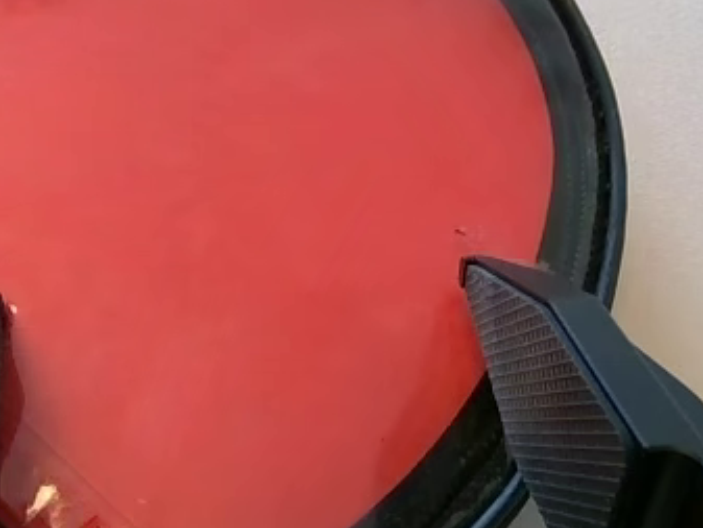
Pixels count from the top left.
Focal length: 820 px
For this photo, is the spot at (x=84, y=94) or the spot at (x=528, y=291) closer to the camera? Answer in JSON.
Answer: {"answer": "spot at (x=528, y=291)"}
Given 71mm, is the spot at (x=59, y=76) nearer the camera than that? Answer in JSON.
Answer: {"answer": false}
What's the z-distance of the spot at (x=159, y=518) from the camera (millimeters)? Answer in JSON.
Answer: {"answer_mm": 110}
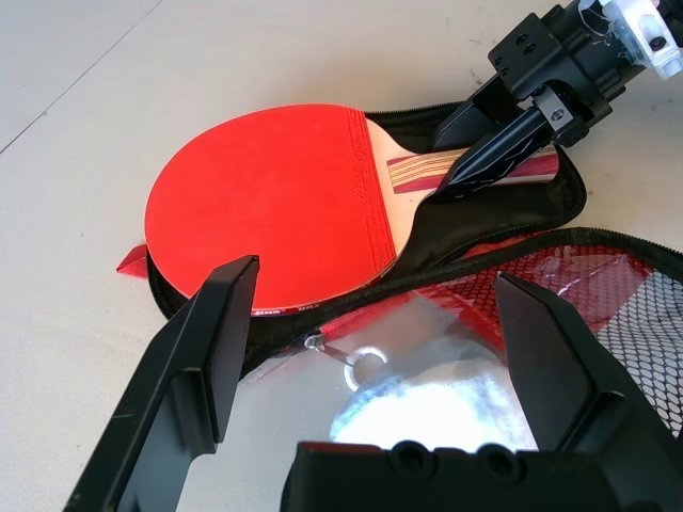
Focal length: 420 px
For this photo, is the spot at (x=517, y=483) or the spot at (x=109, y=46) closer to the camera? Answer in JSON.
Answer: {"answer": "spot at (x=517, y=483)"}
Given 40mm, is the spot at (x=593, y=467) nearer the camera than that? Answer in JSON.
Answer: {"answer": false}
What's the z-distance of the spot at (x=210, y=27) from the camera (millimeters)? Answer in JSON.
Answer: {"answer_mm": 406}
